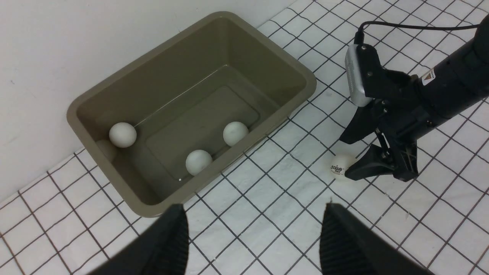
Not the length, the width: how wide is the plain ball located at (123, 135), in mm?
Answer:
Looks like 41 mm.
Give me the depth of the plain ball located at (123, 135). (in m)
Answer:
Estimated at 0.536 m.
